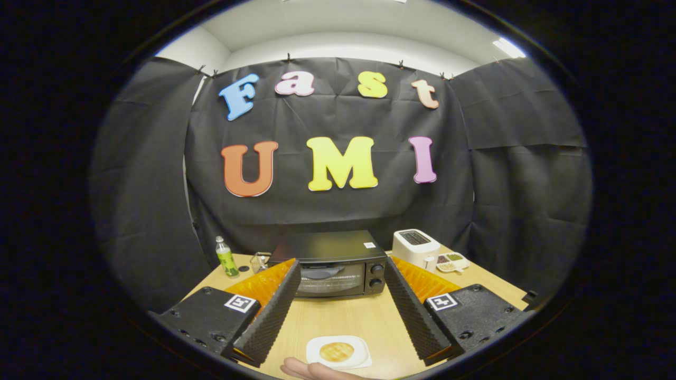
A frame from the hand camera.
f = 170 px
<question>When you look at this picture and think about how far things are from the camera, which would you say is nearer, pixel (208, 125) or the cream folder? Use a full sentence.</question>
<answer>This image doesn't seem to have a cream folder in it.</answer>
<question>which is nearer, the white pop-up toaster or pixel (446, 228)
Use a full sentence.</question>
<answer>The nearer to the camera, of the white pop-up toaster and pixel (446, 228), is the white pop-up toaster.</answer>
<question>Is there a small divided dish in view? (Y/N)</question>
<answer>Y</answer>
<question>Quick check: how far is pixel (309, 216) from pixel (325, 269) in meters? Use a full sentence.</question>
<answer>The direct distance between pixel (309, 216) and pixel (325, 269) works out to 0.426 metres.</answer>
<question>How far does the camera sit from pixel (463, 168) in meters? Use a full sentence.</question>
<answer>Pixel (463, 168) lies at roughly 0.911 metres from the camera.</answer>
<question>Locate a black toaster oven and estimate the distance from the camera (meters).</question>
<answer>(335, 264), 0.406 metres</answer>
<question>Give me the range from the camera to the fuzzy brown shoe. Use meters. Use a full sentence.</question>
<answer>I don't see any fuzzy brown shoe in this image.</answer>
